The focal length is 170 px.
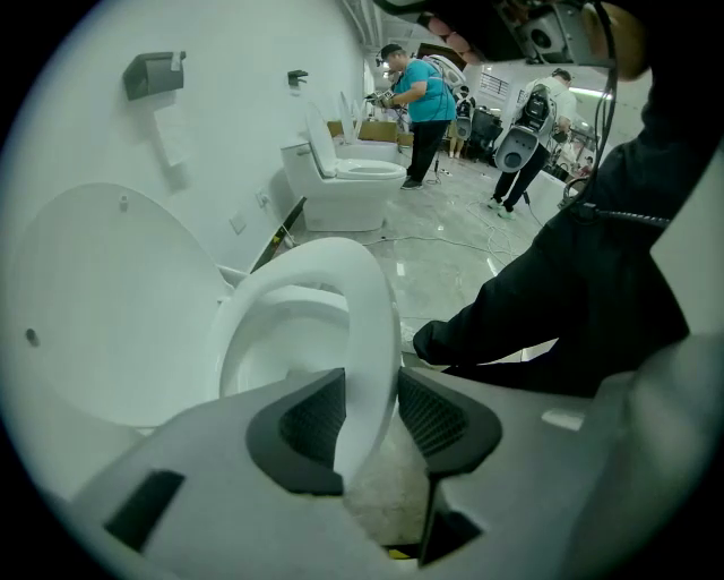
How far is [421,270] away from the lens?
97.9 centimetres

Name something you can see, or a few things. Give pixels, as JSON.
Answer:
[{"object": "seat", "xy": [362, 307]}]

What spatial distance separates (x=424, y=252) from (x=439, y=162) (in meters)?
2.40

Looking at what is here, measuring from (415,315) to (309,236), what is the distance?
899 millimetres

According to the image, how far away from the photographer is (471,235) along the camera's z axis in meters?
1.18

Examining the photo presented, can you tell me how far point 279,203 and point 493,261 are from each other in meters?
1.54

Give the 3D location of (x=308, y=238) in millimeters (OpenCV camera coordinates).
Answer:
(-408, -360, 1155)

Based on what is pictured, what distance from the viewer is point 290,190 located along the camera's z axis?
1.14 meters

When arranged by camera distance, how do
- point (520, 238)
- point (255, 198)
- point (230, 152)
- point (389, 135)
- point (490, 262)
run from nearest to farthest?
1. point (230, 152)
2. point (255, 198)
3. point (490, 262)
4. point (520, 238)
5. point (389, 135)

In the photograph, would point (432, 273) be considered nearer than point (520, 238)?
Yes

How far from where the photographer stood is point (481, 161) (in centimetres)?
269.7

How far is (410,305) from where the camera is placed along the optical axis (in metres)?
0.85

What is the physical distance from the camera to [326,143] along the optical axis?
2.772ft

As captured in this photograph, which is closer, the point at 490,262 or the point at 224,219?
the point at 224,219

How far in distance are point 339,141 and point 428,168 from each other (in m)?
0.94

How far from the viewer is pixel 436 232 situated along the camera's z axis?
1182 millimetres

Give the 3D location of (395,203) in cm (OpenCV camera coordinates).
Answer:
(26.7, -76.9, 142.7)

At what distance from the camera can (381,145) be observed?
1412mm
